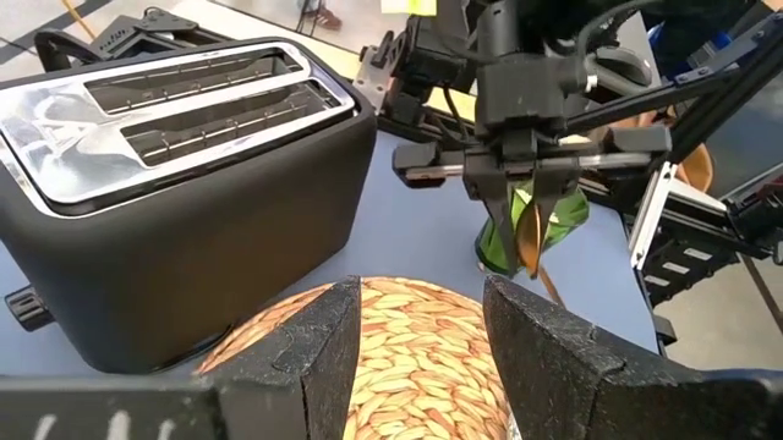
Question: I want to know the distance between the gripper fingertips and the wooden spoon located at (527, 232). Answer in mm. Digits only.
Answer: 183

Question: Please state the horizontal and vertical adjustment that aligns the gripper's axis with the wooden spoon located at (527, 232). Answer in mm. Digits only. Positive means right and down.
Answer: 81, 44

